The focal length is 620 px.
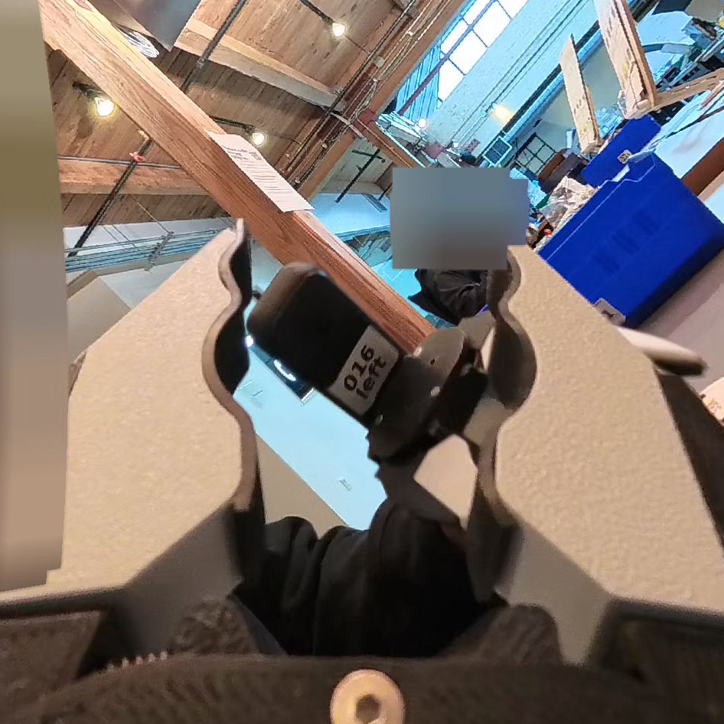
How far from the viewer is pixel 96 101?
372.5 centimetres

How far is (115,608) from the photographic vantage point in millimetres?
66

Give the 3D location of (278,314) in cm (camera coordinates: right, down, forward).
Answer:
(-3.8, -2.5, 27.2)

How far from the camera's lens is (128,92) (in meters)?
2.213

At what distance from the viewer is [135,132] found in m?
4.330

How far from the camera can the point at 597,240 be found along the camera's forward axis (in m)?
0.537

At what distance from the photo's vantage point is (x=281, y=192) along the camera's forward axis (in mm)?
2261

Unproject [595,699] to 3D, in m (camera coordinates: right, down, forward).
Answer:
(0.019, 0.027, 0.055)

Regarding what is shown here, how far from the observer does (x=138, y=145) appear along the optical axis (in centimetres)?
440.6

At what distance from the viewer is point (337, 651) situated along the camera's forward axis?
416mm

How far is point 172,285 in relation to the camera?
109 millimetres

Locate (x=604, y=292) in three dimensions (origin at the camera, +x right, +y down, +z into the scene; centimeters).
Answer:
(21.9, -7.1, 55.2)
